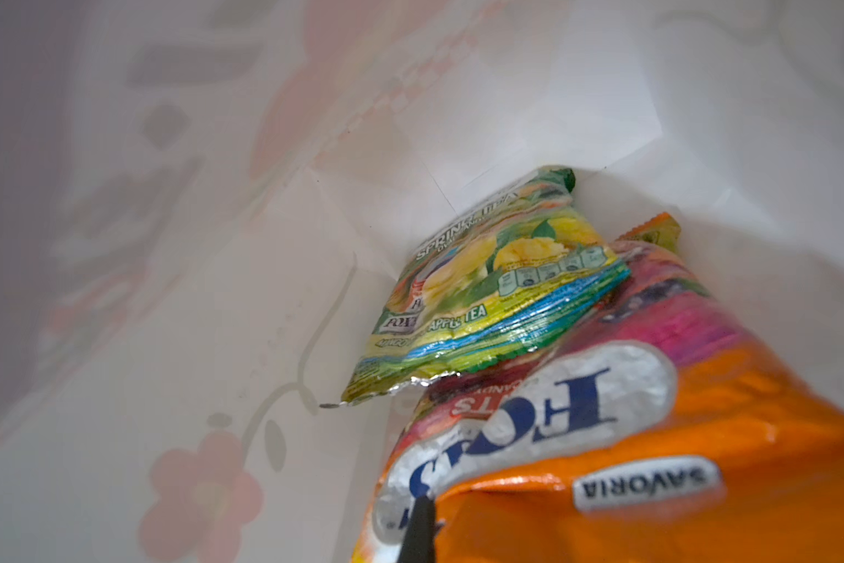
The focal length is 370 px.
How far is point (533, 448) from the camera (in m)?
0.089
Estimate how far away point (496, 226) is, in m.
0.218
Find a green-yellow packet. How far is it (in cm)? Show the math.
Position in the image: (492, 294)
Opposite edges: (357, 363), (593, 228)
Size in the image = √((593 − 357)² + (363 − 228)²) = 272 px
Actual size ≈ 14.2 cm
Depth = focal length × actual size ÷ size in the image = 370 × 14.2 ÷ 272 = 19.3 cm
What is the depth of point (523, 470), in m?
0.086
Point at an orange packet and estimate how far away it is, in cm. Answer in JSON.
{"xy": [630, 490], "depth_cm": 7.4}
